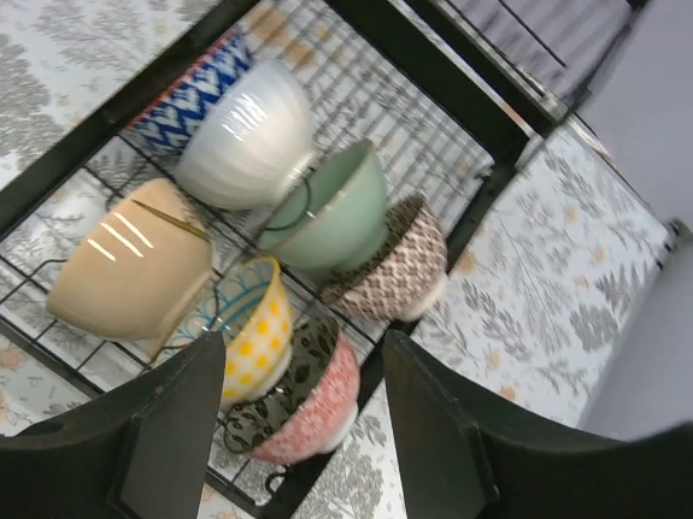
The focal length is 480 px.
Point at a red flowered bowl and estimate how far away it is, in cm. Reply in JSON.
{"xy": [303, 419], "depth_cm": 28.5}
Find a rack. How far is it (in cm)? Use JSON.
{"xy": [383, 80], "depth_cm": 48.4}
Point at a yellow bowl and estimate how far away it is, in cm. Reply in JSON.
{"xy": [254, 318], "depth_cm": 28.0}
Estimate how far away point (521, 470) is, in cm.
5.4
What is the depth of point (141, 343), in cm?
37.5
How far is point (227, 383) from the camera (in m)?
0.286
